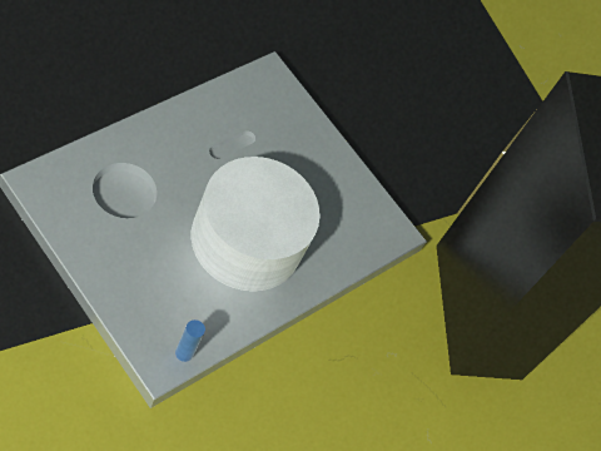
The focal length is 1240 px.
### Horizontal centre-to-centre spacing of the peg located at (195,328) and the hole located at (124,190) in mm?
82

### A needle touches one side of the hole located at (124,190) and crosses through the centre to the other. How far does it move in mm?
29

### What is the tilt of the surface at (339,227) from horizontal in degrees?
0

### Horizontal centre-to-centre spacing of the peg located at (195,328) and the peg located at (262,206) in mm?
64

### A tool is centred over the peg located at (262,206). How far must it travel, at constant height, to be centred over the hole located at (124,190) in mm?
59

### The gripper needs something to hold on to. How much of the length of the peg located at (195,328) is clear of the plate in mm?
24

